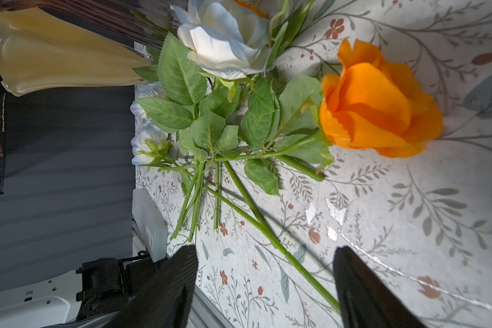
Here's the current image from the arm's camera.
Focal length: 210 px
### if the hand moves 6 in straight ahead, does it still fall short of the stem at pixel [287, 255]
no

### Gripper needs to go left or right to reach the stem at pixel [287, 255]?
right

